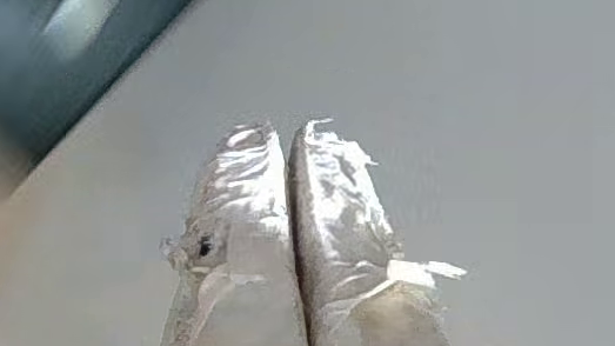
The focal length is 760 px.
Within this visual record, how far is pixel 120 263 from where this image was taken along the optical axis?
513 mm

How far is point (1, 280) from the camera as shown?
556mm

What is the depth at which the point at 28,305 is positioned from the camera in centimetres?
54.5

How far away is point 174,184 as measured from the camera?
506mm

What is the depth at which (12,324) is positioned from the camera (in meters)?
0.549

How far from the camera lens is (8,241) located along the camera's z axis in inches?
21.53

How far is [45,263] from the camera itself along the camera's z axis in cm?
54.7
